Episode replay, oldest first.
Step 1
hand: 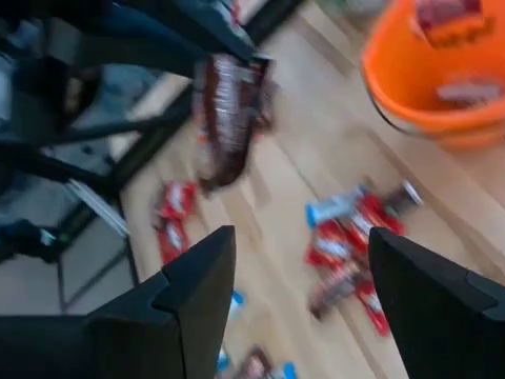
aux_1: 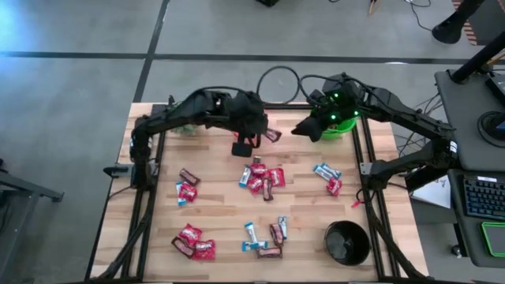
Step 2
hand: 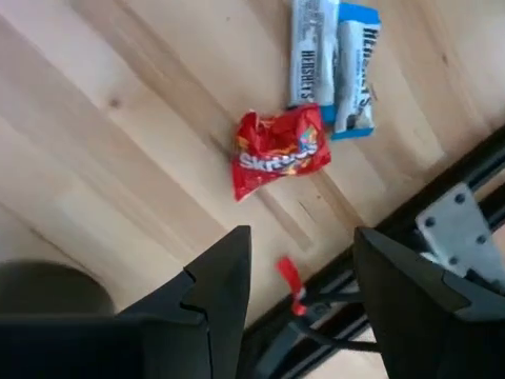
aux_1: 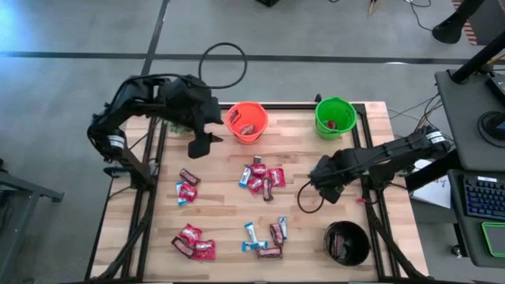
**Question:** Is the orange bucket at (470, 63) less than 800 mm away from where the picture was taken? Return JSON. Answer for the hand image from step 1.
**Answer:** {"result": true}

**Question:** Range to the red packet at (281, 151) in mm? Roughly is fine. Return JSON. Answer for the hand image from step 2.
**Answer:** {"result_mm": 221}

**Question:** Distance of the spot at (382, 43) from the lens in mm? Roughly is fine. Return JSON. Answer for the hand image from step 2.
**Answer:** {"result_mm": 230}

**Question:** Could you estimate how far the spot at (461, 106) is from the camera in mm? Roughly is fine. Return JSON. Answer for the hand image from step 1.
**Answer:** {"result_mm": 382}

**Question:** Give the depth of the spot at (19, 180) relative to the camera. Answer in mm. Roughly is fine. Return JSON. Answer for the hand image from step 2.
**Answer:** {"result_mm": 230}

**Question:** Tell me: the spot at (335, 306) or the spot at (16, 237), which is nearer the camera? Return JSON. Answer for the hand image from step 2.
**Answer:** {"result": "spot at (16, 237)"}

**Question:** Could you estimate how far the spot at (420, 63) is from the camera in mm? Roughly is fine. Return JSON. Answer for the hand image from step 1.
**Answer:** {"result_mm": 387}

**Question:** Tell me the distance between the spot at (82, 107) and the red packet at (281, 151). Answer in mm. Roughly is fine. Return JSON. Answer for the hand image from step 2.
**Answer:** {"result_mm": 126}

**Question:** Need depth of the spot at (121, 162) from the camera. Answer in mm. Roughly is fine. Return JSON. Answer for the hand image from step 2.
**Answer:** {"result_mm": 236}

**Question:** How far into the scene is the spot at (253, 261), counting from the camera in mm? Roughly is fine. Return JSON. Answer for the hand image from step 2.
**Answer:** {"result_mm": 285}

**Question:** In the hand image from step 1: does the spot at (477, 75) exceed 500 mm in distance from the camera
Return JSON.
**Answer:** {"result": false}

